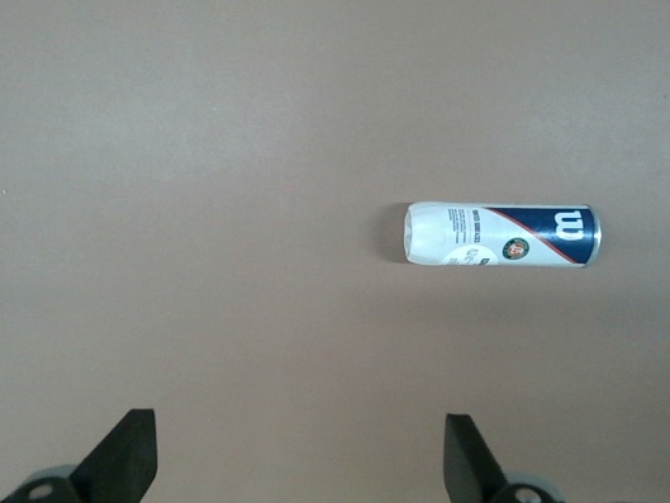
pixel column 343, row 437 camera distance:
66.4cm.
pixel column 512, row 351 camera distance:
64.6cm.
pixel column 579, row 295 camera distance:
63.5cm.
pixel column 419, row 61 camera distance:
58.7cm.
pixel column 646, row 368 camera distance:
65.1cm.
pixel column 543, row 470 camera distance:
67.3cm.
